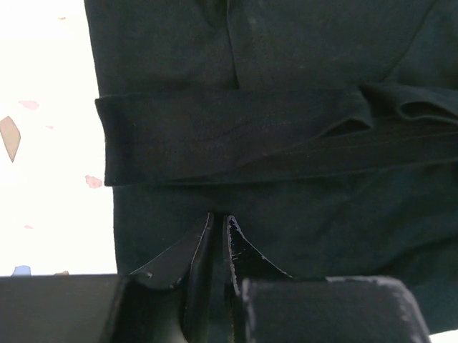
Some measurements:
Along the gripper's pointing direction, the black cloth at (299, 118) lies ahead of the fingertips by 2.9 centimetres.
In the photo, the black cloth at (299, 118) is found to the right of the gripper.
